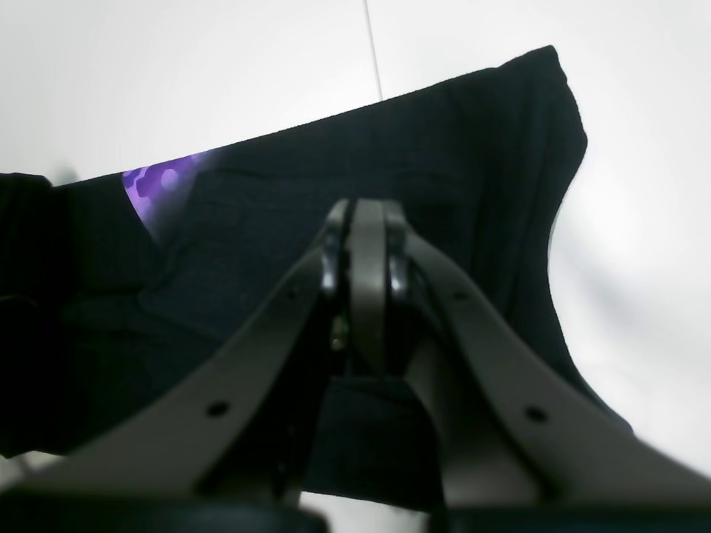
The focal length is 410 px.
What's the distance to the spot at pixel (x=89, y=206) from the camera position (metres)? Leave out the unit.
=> 0.276
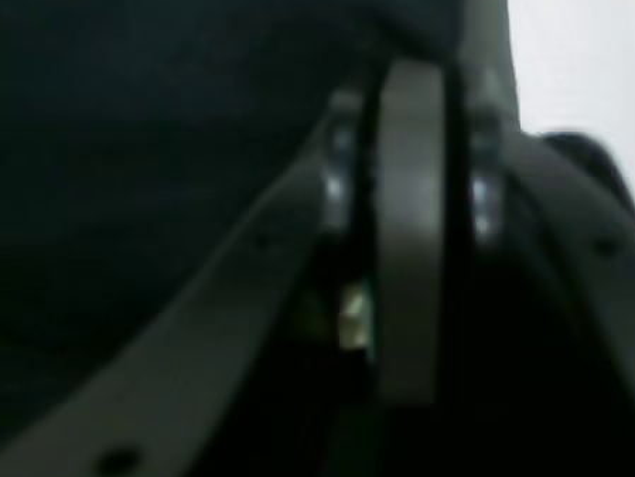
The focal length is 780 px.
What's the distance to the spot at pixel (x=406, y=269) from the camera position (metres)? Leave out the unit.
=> 0.094
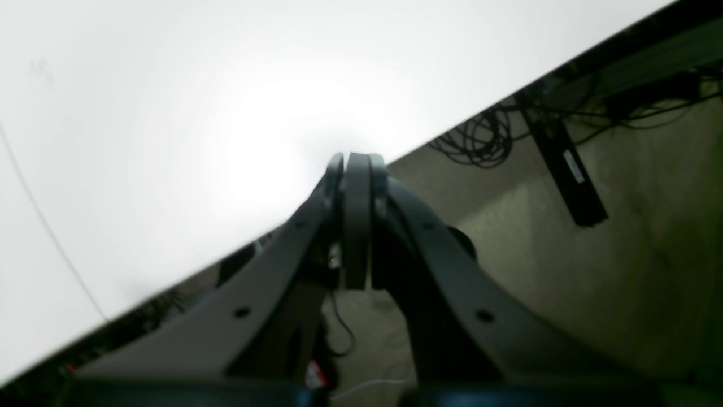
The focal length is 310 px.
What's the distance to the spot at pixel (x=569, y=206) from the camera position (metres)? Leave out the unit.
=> 0.943
